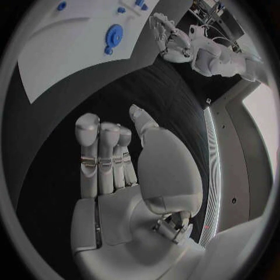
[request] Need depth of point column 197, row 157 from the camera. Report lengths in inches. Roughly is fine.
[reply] 44 inches
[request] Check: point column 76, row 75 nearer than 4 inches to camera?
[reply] no
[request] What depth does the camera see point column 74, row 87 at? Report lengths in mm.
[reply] 169 millimetres
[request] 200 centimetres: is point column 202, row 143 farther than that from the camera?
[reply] no
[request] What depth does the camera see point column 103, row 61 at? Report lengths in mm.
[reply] 192 millimetres
